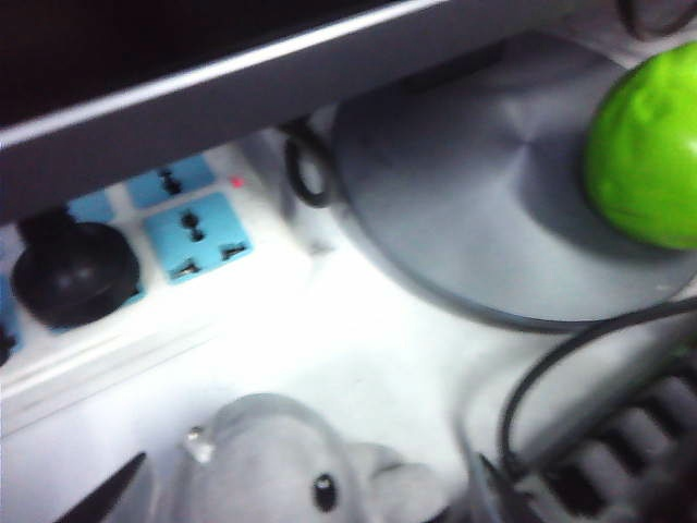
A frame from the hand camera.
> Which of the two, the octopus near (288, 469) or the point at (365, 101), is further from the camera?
point at (365, 101)
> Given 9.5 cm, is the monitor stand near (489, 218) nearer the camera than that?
no
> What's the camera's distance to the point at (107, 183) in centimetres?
8.4
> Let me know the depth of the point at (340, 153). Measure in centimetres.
24.6
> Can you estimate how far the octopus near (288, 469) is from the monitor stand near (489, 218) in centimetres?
15.2
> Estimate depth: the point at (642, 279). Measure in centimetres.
21.9
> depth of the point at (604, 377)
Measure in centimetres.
20.9
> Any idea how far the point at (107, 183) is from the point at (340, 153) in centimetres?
17.0
